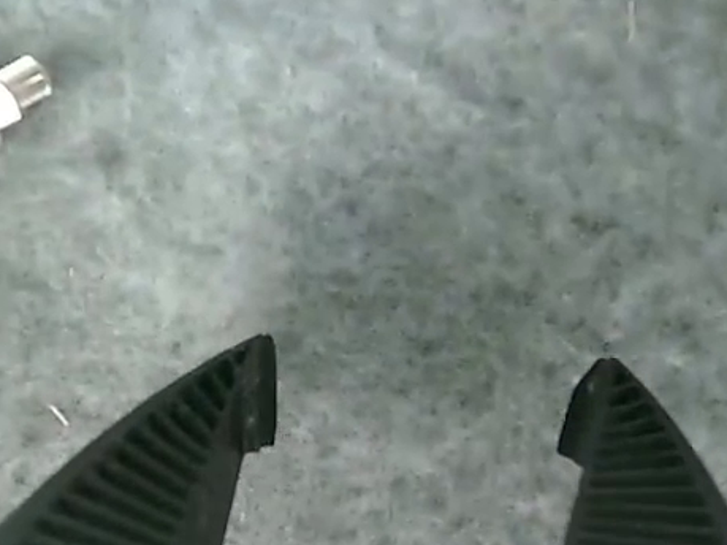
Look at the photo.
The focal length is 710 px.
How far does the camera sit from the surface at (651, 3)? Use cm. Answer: Roughly 12.2 cm.
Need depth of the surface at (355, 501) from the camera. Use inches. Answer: I'd say 5.5 in.
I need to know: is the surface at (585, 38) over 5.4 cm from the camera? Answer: yes
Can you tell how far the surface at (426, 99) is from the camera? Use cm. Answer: Approximately 12.3 cm.
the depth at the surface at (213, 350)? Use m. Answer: Maybe 0.131 m.
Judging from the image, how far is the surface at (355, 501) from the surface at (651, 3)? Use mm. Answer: Roughly 104 mm in a straight line.
